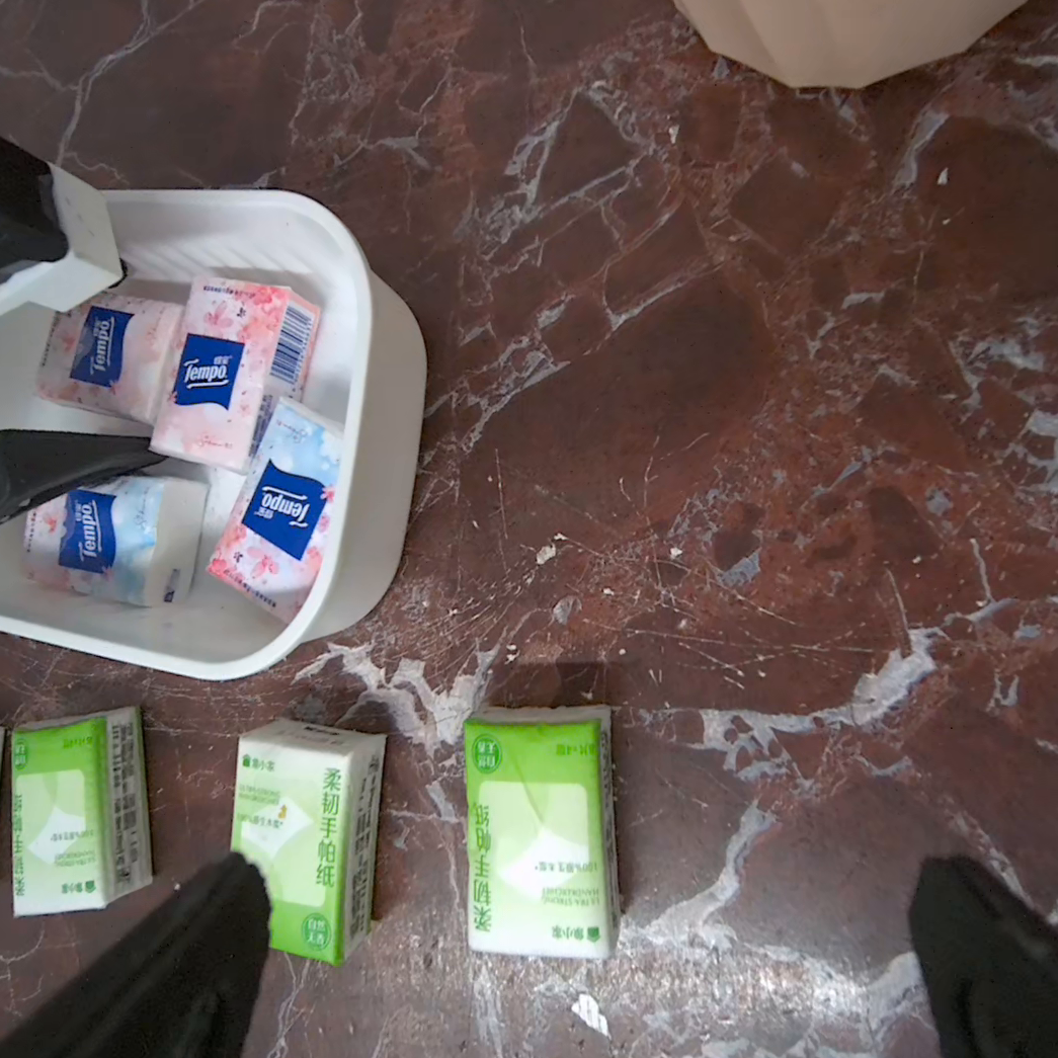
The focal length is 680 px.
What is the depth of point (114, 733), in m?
0.307
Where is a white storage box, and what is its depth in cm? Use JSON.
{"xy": [262, 237], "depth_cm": 26.2}
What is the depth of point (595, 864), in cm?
23.2
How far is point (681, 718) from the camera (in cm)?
25.6
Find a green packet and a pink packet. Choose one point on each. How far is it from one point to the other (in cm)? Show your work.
Green packet: pixel (540, 751), depth ≈ 23.9 cm
Pink packet: pixel (114, 342), depth ≈ 30.7 cm
Gap across the image ≈ 24.5 cm
Depth gap = 30.7 - 23.9 = 6.8 cm
Total distance = √(gap across the image² + depth gap²) = √(24.5² + 6.8²) = 25.4 cm
